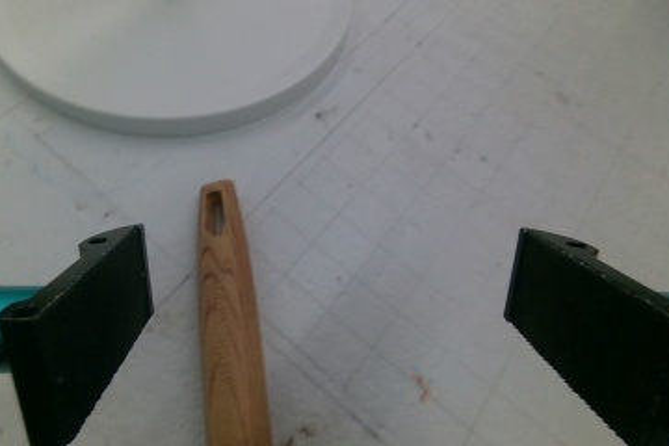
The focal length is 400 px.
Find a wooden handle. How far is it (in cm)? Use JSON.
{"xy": [235, 376], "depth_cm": 13.1}
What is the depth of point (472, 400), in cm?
15.5
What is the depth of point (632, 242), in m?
0.194
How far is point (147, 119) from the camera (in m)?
0.185
